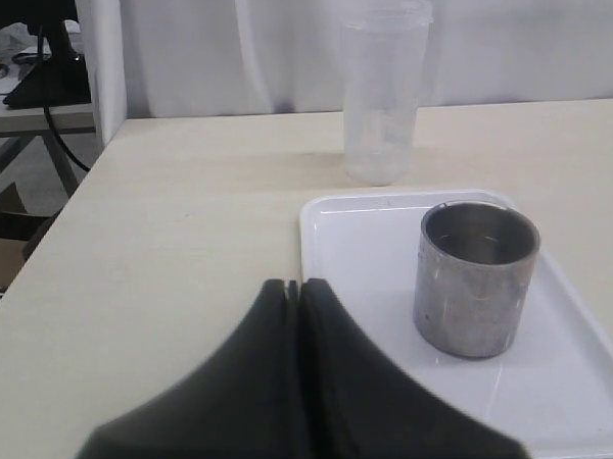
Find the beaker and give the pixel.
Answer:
(384, 89)

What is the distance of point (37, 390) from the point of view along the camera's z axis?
0.331 m

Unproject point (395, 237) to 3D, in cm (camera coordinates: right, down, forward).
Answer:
(7.9, 0.7, 44.4)

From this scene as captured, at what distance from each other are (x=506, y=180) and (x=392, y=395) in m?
0.492

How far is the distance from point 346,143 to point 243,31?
8.20 inches

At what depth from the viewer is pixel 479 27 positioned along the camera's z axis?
2.015 ft

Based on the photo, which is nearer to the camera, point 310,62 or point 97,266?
point 97,266

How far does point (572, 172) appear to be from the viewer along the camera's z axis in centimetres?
52.0

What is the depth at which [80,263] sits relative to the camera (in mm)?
432

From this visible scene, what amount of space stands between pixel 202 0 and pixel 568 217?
453 millimetres

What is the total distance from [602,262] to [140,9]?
0.547m

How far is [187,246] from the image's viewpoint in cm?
44.6

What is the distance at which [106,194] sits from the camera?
1.709 ft

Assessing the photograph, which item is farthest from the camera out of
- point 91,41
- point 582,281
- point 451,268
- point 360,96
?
point 91,41

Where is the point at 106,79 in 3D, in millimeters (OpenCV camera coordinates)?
(-245, -185, 610)

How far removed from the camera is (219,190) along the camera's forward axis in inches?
20.50

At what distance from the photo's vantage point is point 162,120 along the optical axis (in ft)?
2.188

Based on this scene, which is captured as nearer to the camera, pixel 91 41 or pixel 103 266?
pixel 103 266
